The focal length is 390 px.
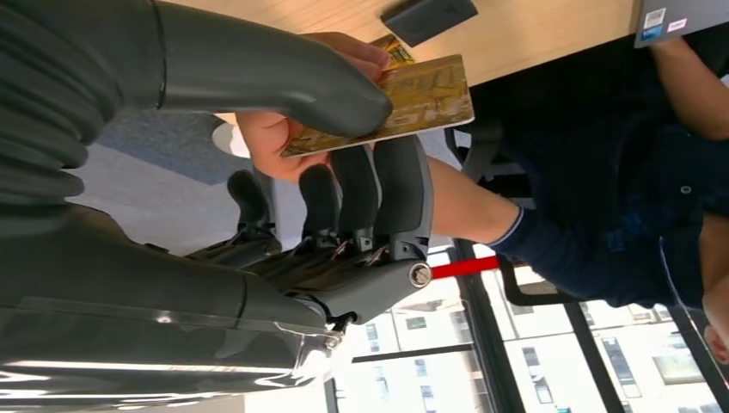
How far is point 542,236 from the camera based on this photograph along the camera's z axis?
48.3cm

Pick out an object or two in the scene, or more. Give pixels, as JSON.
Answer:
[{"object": "card", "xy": [403, 104]}]
